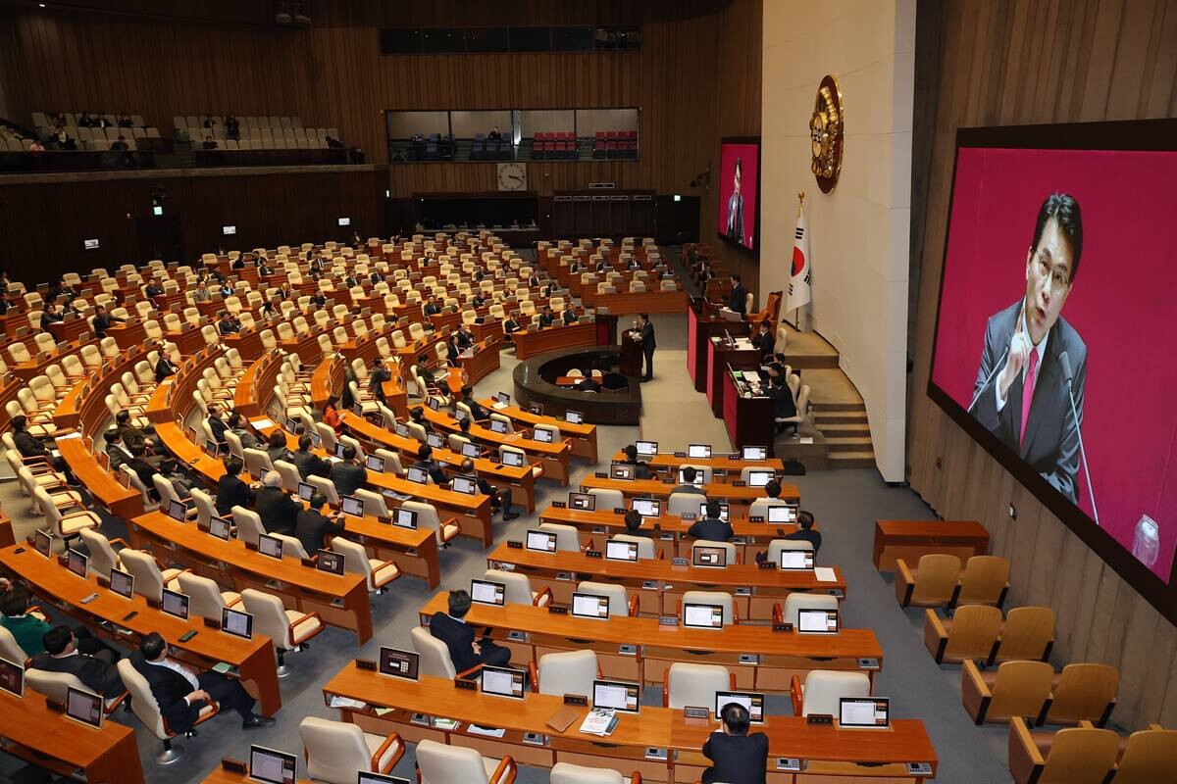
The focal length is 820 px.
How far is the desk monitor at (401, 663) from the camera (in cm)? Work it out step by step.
Edge pixels: (378, 659), (419, 667)
True size: about 32.8 cm
Apparent size = sqrt((419 - 378)^2 + (667 - 659)^2) = 42 px
Depth = focal length * true size / apparent size = 820 * 32.8 / 42 = 640.4 cm
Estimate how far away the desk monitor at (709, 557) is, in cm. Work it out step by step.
Edge pixels: (691, 555), (726, 557)
True size: about 36.4 cm
Apparent size = sqrt((726 - 691)^2 + (557 - 555)^2) = 35 px
Depth = focal length * true size / apparent size = 820 * 36.4 / 35 = 852.8 cm
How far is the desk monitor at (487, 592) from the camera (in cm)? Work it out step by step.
Edge pixels: (470, 592), (505, 592)
True size: about 33.0 cm
Apparent size = 505 - 470 = 35 px
Depth = focal length * true size / apparent size = 820 * 33.0 / 35 = 773.1 cm
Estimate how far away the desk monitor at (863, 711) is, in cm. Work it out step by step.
Edge pixels: (838, 713), (889, 713)
True size: about 36.3 cm
Apparent size = 889 - 838 = 51 px
Depth = focal length * true size / apparent size = 820 * 36.3 / 51 = 583.6 cm
